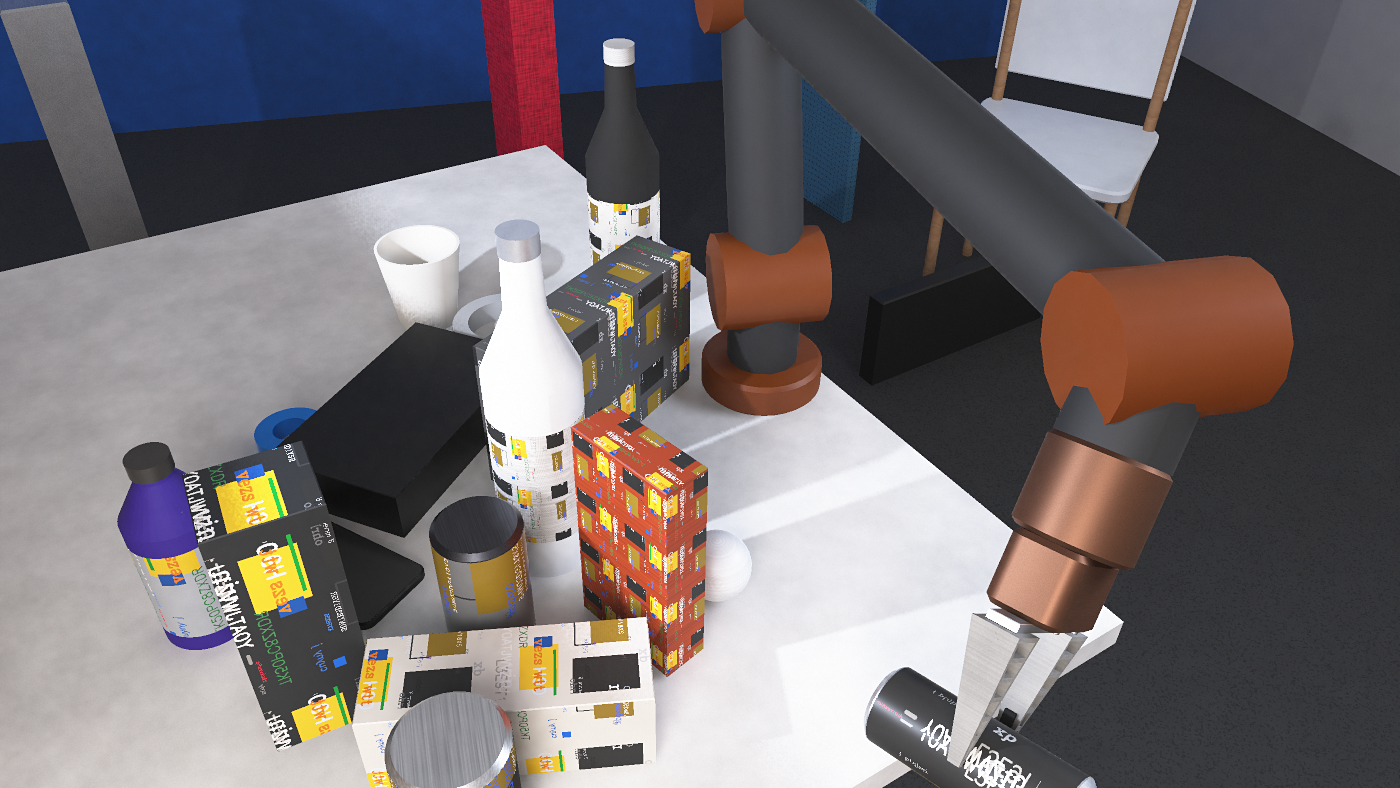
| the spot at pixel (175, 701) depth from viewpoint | 76.3 cm |
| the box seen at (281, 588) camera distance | 65.4 cm |
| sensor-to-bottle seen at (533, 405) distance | 75.6 cm |
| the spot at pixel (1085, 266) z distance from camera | 62.0 cm |
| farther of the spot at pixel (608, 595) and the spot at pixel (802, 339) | the spot at pixel (802, 339) |
